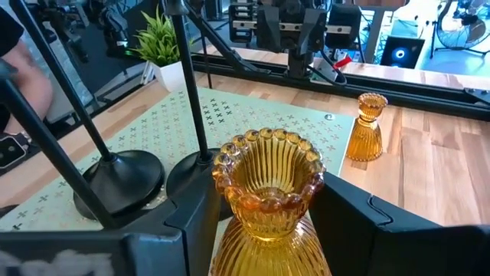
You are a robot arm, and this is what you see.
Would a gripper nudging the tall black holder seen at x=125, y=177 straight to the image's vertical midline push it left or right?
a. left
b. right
b. right
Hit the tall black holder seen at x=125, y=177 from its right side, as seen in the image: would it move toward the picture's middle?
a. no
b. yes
a. no
